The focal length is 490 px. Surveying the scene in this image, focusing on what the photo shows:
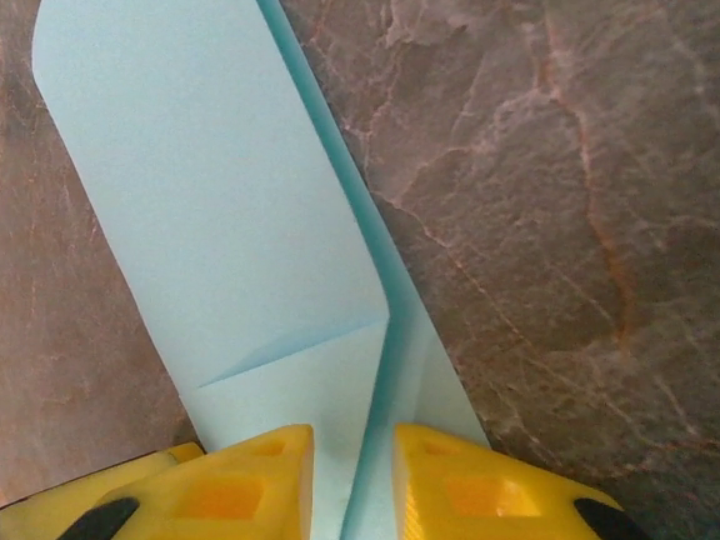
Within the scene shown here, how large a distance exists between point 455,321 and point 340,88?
42 mm

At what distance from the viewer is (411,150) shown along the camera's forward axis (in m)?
0.075

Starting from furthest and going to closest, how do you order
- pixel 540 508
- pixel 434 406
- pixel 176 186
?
pixel 176 186, pixel 434 406, pixel 540 508

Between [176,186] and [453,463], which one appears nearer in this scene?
[453,463]

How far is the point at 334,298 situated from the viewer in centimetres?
9.4

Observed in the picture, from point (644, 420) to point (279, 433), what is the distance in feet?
0.183

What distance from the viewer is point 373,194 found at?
8.2 centimetres

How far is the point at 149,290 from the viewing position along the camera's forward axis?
14.4 cm

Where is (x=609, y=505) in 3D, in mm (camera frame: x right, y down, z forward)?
(32, 30, 63)

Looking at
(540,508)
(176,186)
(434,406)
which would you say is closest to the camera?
(540,508)

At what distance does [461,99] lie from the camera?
0.067m

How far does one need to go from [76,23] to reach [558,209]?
0.133m

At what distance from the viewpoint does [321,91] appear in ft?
0.270

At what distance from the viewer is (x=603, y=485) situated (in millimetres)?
71

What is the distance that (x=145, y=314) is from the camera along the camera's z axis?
0.495 ft

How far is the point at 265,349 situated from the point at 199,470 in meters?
0.042

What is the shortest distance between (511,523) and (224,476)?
4.0 centimetres

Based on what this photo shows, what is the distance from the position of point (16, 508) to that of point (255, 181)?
9.2 cm

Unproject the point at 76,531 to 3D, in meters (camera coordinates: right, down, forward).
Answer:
(-0.033, 0.031, 0.057)

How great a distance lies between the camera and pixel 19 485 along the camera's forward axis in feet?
1.345

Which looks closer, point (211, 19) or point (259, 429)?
point (211, 19)

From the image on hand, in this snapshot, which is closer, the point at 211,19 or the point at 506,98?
the point at 506,98

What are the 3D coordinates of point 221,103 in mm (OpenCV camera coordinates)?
(-28, -34, 99)
